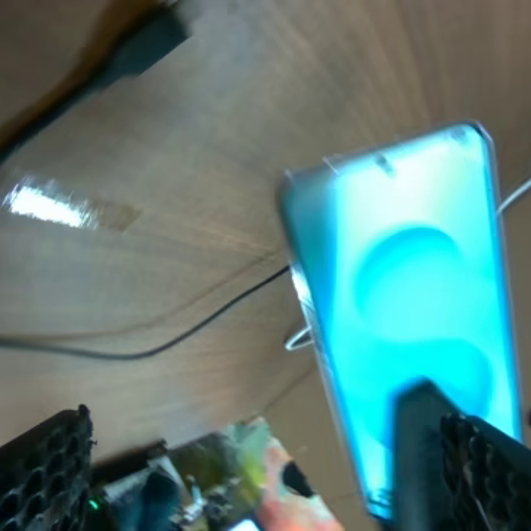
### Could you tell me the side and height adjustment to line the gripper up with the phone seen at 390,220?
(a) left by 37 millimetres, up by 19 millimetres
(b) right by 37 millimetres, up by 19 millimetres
b

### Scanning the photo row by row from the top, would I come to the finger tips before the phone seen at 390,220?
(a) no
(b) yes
a

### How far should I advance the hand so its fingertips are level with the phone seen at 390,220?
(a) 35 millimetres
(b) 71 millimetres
b

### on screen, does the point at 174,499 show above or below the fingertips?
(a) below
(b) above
a

